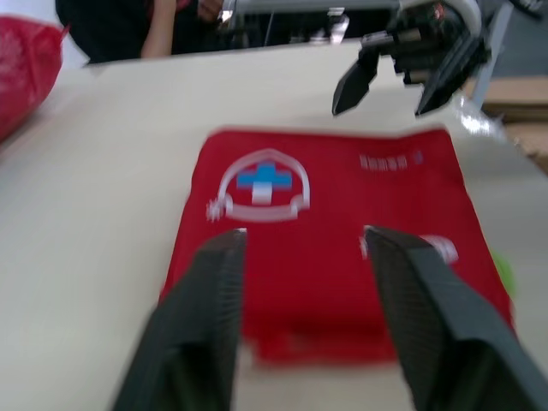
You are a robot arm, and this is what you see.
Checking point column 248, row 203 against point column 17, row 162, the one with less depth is point column 248, row 203.
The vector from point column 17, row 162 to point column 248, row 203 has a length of 13 inches.
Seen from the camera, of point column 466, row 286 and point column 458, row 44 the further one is point column 458, row 44.
